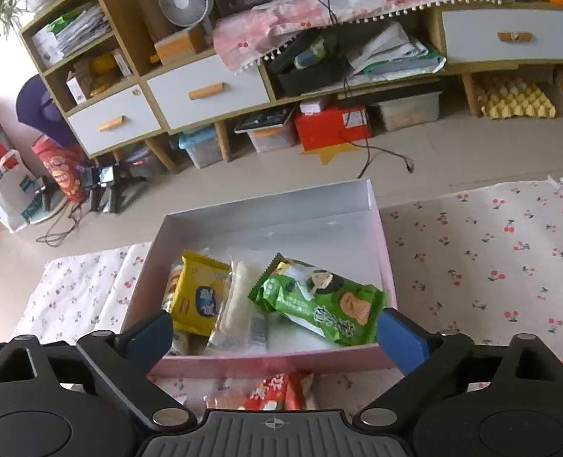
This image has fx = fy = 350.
between the pink box @ x=381, y=243 and the green pack @ x=322, y=300 which is further from camera
Reply in plain English. The pink box is farther.
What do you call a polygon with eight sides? An octagon
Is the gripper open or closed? The gripper is open, with its two jaws spread well apart.
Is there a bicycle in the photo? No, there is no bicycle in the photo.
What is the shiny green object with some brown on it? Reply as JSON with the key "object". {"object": "snack packet"}
